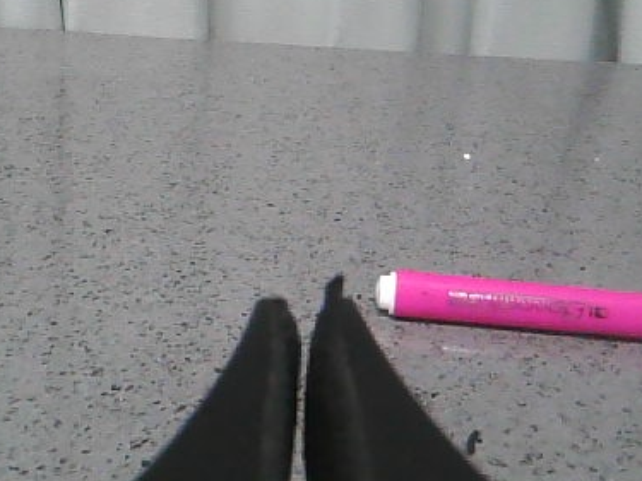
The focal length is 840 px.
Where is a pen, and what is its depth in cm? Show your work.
Location: (427, 296)
Opposite edges: (567, 331), (571, 287)
Size in the image = √((571 − 567)² + (331 − 287)²) = 44 px
Physical size ≈ 1.5 cm
Depth = focal length × physical size / size in the image = 840 × 1.5 / 44 = 28.6 cm
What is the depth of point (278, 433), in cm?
7.9
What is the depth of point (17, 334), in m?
0.281
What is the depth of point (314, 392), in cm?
9.8
